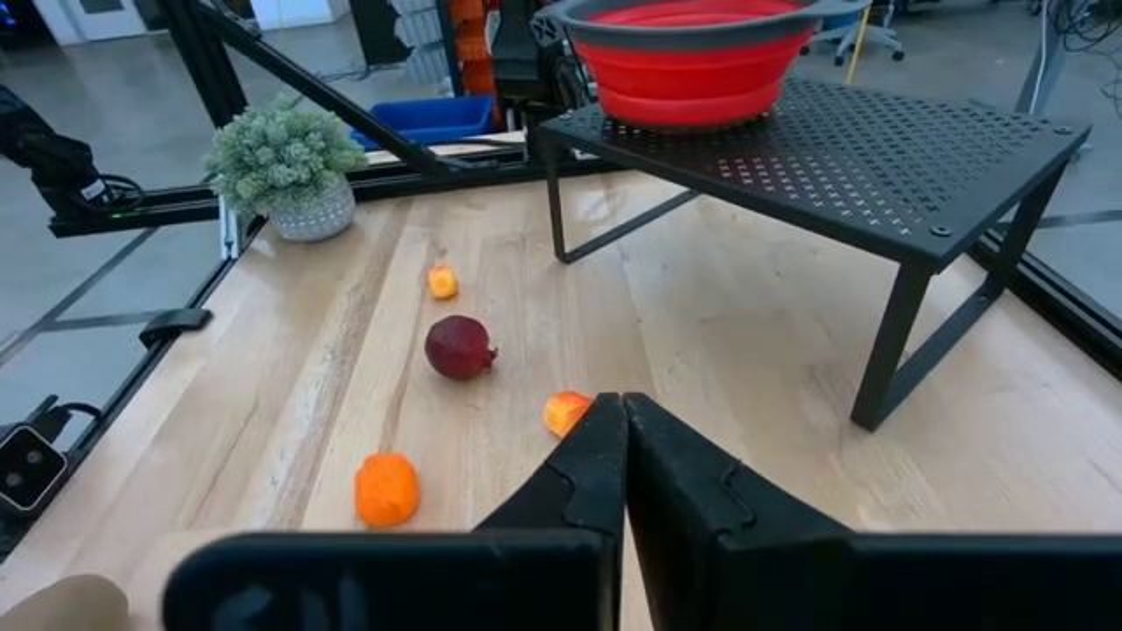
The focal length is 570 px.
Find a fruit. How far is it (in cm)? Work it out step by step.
Position in the image: (458, 340)
Opposite edges: (429, 362), (487, 333)
Apparent size = √((487 − 429)² + (362 − 333)²) = 65 px
Actual size ≈ 4.8 cm
Distance = focal length × actual size / apparent size = 570 × 4.8 / 65 = 42.1 cm
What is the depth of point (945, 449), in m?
0.344
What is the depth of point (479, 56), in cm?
265.9
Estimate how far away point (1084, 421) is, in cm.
35.0
